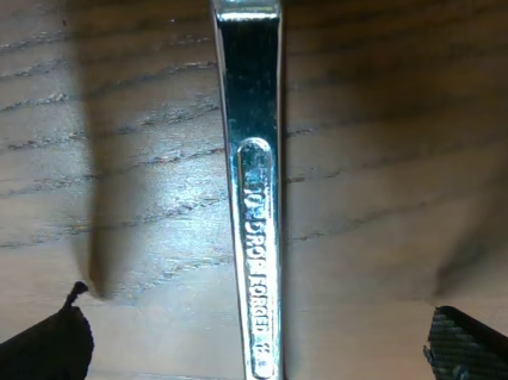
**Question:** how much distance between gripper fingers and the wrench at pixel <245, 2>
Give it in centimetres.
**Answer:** I'd put it at 7.4 centimetres.

